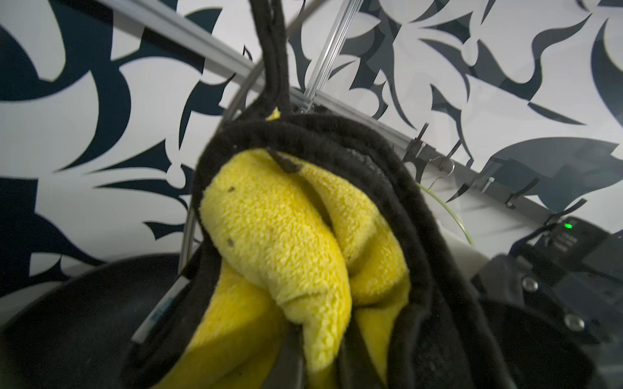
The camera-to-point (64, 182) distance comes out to 11.4 inches.
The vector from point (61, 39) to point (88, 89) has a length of 2.0 inches.
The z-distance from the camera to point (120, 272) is 12.6 inches.
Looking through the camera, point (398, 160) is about 3.0 inches away.
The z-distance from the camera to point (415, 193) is 3.0 inches.
